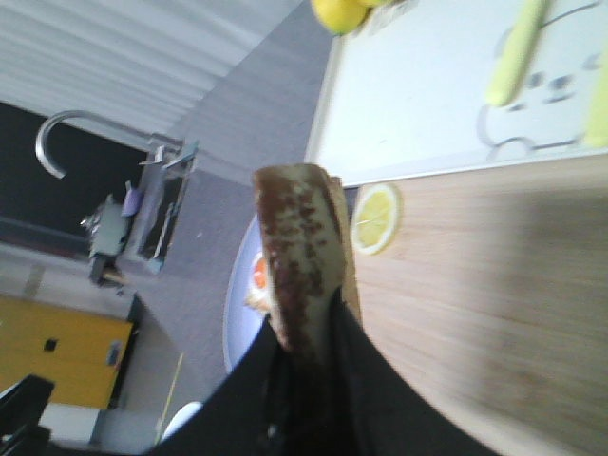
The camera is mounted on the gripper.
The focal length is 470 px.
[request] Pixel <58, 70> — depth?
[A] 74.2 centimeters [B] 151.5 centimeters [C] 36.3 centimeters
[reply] [B] 151.5 centimeters
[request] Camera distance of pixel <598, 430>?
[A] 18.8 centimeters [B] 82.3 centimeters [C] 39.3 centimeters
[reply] [A] 18.8 centimeters
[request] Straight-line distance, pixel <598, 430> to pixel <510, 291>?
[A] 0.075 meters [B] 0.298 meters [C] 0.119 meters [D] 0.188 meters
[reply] [A] 0.075 meters
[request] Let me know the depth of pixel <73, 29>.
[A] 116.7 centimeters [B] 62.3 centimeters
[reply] [A] 116.7 centimeters
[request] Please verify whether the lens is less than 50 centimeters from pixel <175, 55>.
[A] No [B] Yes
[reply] [A] No
